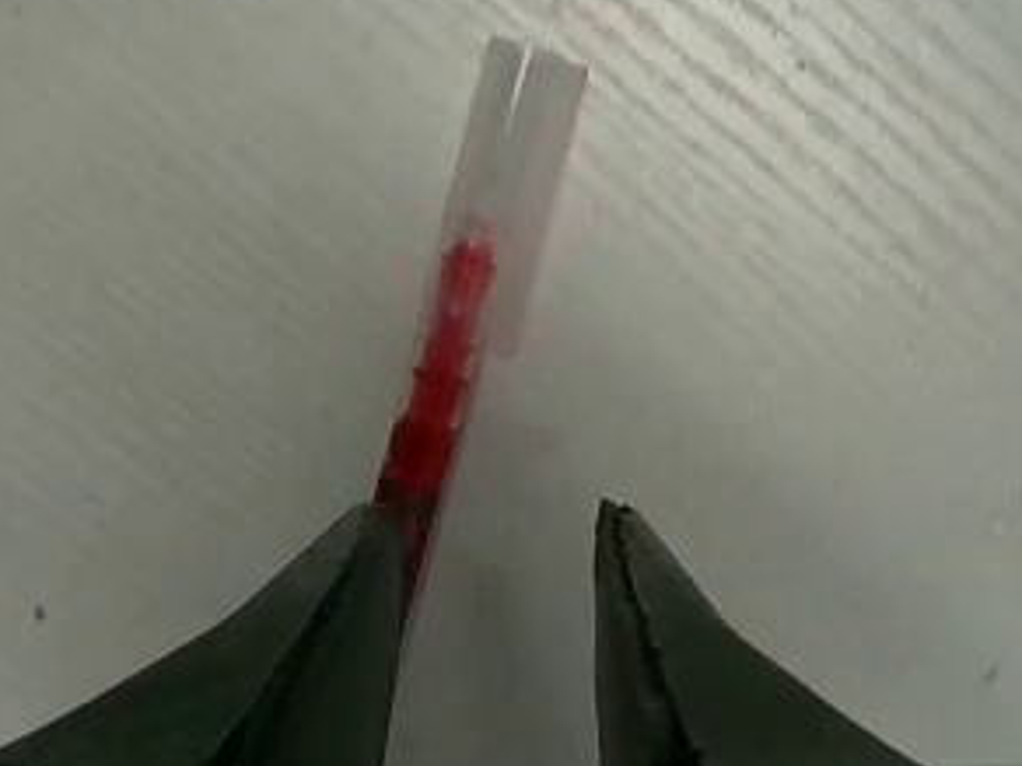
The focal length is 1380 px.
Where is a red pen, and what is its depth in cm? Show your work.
Pixel: (519, 138)
Edges: (423, 318), (515, 342)
Size in the image = √((515 - 423)² + (342 - 318)²) = 95 px
Physical size ≈ 1.4 cm
Depth = focal length · physical size / size in the image = 1380 · 1.4 / 95 = 20.3 cm
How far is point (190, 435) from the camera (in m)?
0.210
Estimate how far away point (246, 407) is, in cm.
20.9
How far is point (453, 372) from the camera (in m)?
0.202
